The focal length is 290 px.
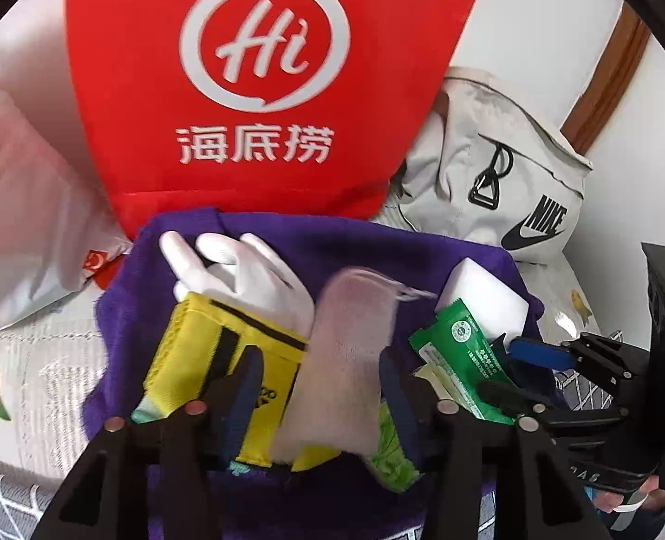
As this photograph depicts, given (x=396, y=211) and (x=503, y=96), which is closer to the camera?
(x=503, y=96)

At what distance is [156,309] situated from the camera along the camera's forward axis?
15.1 cm

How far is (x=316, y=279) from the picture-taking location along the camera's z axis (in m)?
0.216

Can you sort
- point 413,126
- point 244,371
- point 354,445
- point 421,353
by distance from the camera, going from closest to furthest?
point 244,371 < point 354,445 < point 413,126 < point 421,353

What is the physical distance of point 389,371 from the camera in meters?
0.103

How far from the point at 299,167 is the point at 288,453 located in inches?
6.82

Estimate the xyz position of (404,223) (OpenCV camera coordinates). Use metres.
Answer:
(0.077, -0.050, 0.293)

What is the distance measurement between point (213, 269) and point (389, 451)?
0.149 meters

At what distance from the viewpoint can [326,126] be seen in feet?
0.527

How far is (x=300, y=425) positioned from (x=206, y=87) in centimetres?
18.0

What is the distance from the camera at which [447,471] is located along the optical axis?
51 mm

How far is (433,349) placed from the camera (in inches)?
7.82

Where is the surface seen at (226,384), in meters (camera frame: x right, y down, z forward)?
(-0.035, 0.037, 0.084)

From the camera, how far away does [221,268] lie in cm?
15.8

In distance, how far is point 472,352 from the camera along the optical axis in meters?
0.195

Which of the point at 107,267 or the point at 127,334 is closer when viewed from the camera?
the point at 127,334

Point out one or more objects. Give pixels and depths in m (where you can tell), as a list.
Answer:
- pale pink drawstring pouch (340, 357)
- purple towel (373, 245): 0.226 m

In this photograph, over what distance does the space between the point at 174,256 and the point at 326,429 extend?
12.7cm
